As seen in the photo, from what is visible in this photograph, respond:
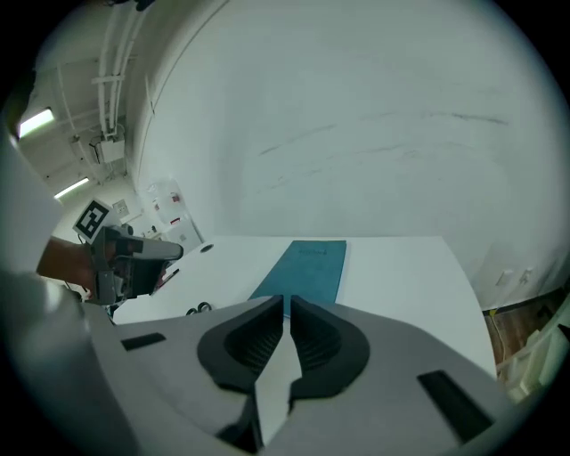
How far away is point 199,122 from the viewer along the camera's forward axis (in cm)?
62.2

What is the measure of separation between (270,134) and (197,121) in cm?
59.2

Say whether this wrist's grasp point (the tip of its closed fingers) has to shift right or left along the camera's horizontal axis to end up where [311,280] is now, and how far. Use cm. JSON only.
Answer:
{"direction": "right", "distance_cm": 5.4}

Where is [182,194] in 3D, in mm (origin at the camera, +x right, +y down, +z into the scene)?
(-1044, -349, 1139)

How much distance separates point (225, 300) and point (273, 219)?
1.626 ft

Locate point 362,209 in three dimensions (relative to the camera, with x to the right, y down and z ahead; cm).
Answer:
(28.9, -7.3, 46.4)

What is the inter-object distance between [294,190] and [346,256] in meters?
0.379

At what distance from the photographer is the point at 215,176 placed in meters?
0.772

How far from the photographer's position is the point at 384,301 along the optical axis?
164 millimetres

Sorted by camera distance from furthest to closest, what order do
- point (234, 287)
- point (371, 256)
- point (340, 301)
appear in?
point (234, 287) > point (371, 256) > point (340, 301)

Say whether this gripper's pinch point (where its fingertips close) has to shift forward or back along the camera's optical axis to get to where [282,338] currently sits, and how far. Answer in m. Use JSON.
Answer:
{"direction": "forward", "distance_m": 0.056}

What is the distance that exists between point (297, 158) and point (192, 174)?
876 millimetres

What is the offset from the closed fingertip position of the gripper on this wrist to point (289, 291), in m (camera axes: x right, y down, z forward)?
(0.012, 0.060, 0.123)

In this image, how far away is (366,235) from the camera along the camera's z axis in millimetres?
498

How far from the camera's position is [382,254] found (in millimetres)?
250

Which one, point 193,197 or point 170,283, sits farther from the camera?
point 193,197

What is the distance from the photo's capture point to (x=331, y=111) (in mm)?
355

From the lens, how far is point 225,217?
91.2 cm

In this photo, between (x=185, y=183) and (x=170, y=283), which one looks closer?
(x=170, y=283)

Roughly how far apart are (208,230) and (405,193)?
4.484 feet

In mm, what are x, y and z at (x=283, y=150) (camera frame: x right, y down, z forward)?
(-9, -324, 504)

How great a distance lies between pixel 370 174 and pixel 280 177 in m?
0.359

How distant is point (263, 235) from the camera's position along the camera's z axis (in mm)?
804

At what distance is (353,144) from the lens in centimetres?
38.1

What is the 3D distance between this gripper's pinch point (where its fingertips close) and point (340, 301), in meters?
0.142

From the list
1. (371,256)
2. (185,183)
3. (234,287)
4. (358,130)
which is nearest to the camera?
(371,256)

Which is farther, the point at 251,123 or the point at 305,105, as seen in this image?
the point at 251,123
